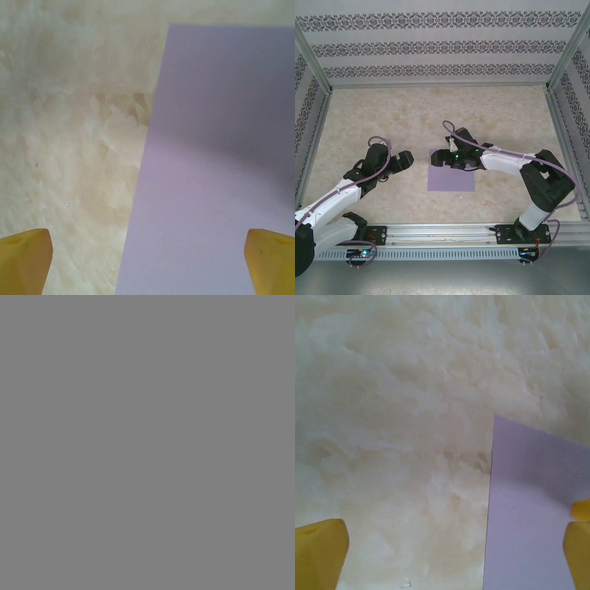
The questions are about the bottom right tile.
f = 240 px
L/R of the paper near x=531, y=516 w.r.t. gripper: Right.
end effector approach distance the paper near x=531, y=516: 0.125 metres.
